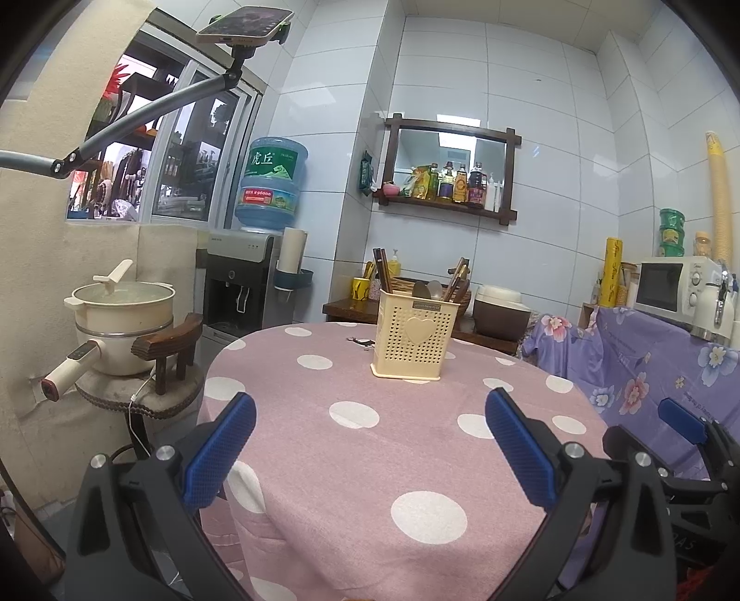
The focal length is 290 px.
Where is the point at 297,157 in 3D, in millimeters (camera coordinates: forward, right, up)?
(1005, -301, 623)

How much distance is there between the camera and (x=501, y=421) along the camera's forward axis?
0.295 feet

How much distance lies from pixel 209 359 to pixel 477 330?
1.118 m

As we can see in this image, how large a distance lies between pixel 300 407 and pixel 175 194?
1079 mm

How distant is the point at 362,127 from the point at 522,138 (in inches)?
35.75

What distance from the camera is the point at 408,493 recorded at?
230mm

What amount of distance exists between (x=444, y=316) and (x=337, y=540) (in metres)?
0.406

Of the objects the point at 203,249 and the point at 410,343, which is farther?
the point at 203,249

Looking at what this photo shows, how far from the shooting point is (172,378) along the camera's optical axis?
508mm

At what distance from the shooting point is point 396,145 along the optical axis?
1402mm

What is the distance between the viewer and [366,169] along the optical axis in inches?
47.37

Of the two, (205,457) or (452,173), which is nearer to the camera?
(205,457)

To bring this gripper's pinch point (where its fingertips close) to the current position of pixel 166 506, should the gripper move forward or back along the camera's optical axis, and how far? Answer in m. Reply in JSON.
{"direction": "back", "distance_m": 0.087}

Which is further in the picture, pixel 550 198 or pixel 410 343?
pixel 550 198

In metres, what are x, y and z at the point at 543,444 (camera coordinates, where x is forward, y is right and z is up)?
(0.068, 0.053, -0.041)

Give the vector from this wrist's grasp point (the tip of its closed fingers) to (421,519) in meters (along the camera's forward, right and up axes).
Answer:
(0.065, 0.044, -0.147)

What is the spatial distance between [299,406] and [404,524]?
220 millimetres

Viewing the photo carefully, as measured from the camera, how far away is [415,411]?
0.400m

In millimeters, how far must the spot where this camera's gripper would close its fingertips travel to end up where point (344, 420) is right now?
246

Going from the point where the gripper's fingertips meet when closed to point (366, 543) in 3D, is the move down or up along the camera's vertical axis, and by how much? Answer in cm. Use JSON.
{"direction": "down", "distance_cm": 14.7}

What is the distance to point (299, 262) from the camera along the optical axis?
1.017 meters

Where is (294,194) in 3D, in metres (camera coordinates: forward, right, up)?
(1.071, -0.315, 0.481)

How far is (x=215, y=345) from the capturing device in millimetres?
1054

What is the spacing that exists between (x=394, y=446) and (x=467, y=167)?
1454 mm

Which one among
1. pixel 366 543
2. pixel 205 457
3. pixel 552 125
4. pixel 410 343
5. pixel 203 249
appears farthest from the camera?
pixel 552 125

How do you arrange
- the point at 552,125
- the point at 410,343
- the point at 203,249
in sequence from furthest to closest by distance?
the point at 552,125 > the point at 203,249 > the point at 410,343

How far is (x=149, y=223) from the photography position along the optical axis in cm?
73.1
